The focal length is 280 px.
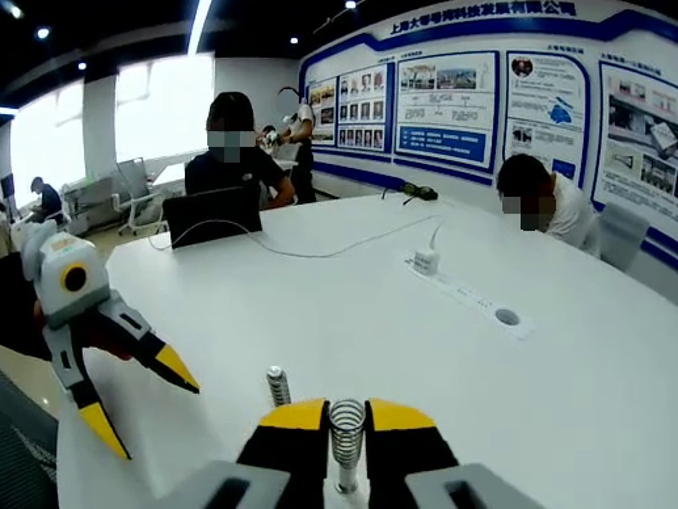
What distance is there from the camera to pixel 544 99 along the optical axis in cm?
131.3

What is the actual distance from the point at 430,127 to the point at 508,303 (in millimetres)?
2397

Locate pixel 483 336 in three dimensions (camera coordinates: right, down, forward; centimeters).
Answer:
(18.5, 10.3, 30.9)

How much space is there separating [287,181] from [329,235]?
68.3 cm

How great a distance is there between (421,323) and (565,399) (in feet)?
0.704

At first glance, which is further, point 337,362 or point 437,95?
point 437,95

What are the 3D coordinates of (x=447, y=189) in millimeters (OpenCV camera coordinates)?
(994, -608, 2360)

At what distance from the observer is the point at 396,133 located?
2717 millimetres

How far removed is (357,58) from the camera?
112.93 inches

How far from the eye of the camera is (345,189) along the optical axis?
3816 millimetres

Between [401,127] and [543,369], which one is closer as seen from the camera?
[543,369]

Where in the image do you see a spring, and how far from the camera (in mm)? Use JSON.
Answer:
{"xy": [346, 430], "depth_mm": 102}

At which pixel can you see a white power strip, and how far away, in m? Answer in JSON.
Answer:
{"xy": [468, 293], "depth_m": 0.405}

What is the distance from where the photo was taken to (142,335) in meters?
0.191

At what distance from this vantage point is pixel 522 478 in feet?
0.434

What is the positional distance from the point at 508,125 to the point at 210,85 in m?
4.257

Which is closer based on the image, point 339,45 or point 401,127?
point 401,127

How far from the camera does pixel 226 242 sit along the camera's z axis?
0.595 m

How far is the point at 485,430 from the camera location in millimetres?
187
